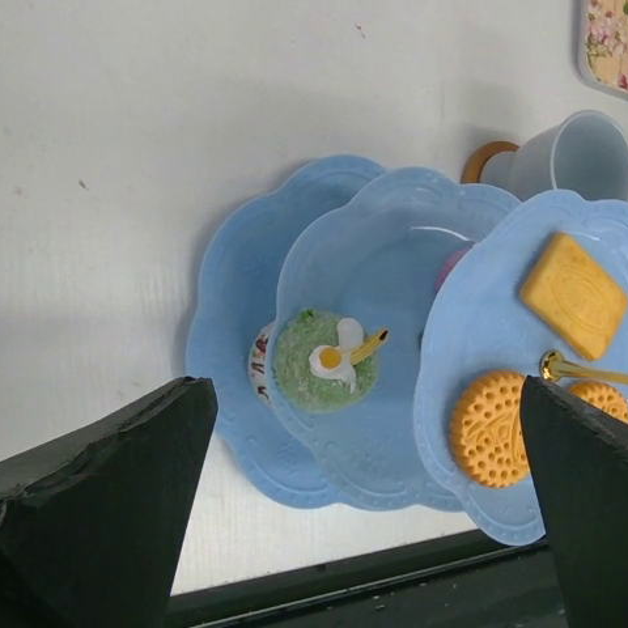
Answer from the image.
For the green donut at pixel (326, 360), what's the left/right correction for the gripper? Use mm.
Left by 20 mm
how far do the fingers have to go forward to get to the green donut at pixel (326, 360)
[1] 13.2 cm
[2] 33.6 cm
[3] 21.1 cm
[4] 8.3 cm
4
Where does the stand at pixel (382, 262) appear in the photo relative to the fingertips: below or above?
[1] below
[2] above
2
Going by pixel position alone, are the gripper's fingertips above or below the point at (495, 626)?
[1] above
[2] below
1
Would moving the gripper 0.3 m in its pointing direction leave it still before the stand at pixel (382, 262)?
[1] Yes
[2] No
2
